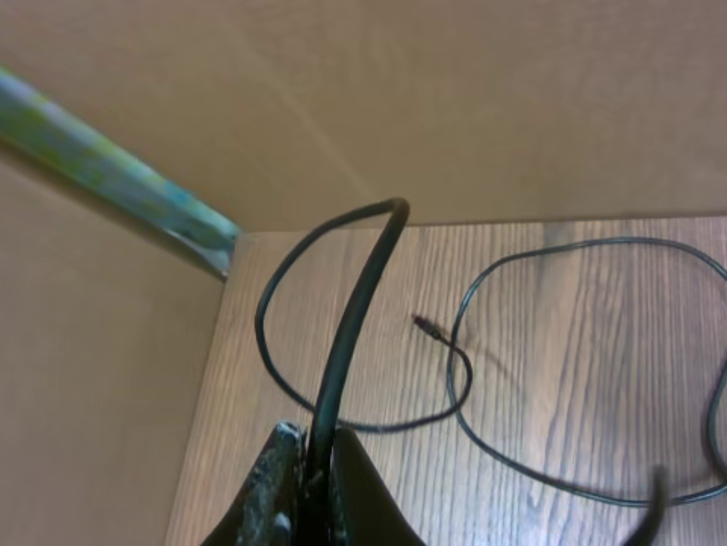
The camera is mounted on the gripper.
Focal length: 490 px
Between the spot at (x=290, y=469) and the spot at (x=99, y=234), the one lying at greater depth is the spot at (x=99, y=234).
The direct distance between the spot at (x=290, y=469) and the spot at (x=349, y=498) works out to 0.01 m.
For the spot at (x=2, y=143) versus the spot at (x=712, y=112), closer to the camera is the spot at (x=712, y=112).
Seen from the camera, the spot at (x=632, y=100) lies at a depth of 0.32 m.
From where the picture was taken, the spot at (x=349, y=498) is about 0.07 m away.
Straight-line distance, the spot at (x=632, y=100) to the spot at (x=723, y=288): 0.20 m.
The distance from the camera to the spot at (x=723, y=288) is 0.42 m.
